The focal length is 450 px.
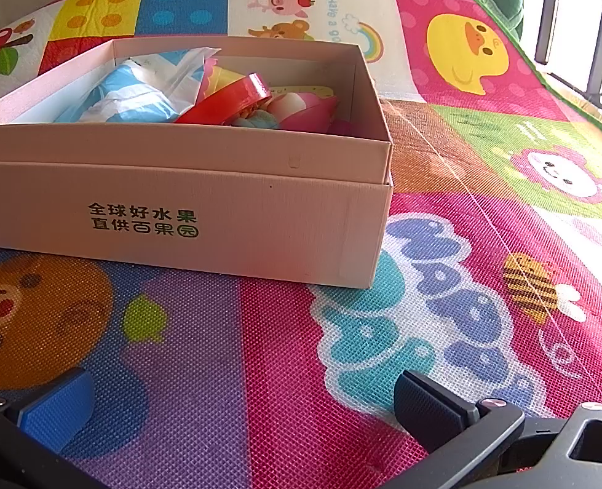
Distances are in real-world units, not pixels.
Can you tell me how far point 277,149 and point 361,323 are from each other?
0.076 metres

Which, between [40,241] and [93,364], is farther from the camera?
[40,241]

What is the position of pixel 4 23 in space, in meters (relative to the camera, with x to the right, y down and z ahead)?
(-0.798, -0.636, 0.971)

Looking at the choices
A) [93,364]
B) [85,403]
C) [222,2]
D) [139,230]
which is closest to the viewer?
[85,403]

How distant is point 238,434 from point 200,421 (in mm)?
14

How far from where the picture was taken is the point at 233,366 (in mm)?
159

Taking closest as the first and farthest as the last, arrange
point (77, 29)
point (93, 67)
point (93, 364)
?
point (93, 364), point (93, 67), point (77, 29)

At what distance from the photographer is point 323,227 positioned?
17.8 cm

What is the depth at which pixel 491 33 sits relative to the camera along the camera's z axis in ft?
1.660

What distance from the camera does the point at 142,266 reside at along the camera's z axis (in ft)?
0.648

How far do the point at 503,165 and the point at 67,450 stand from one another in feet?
1.156

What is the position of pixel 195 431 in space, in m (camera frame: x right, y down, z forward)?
(-0.033, 0.060, 0.135)

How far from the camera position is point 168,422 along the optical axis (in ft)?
0.445

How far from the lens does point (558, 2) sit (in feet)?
7.899

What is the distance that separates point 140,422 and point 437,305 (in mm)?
129

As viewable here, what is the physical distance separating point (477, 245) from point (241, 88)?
0.152 metres

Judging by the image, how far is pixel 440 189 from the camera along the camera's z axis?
278mm

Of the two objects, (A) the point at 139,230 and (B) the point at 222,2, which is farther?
(B) the point at 222,2

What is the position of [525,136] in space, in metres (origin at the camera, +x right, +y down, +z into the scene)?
(0.226, -0.108, 0.411)

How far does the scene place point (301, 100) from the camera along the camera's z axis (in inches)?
10.12

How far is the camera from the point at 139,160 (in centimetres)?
16.6

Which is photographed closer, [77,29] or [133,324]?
[133,324]

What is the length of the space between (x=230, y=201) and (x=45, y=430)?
0.356ft
